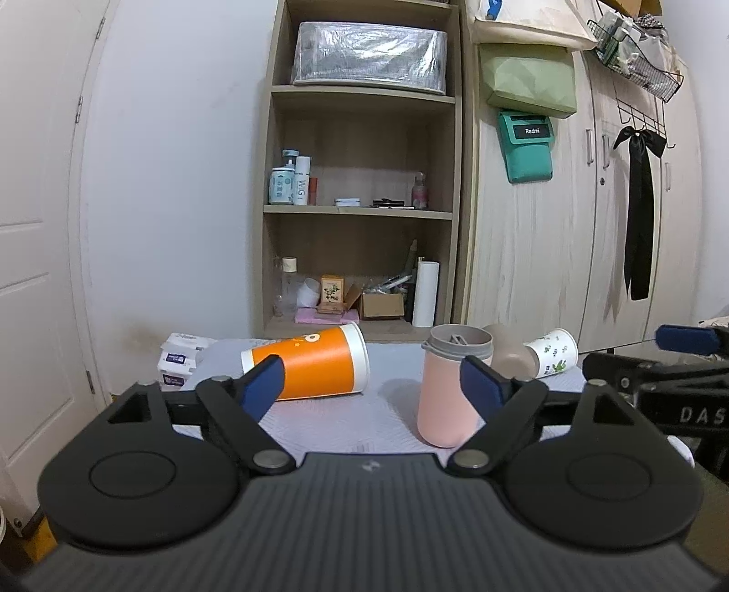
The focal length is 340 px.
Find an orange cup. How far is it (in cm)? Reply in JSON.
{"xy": [327, 362], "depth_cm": 35.5}
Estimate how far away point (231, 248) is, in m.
1.117
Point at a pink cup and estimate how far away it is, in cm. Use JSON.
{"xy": [446, 416], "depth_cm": 28.6}
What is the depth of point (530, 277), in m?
0.787
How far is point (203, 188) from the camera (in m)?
1.066
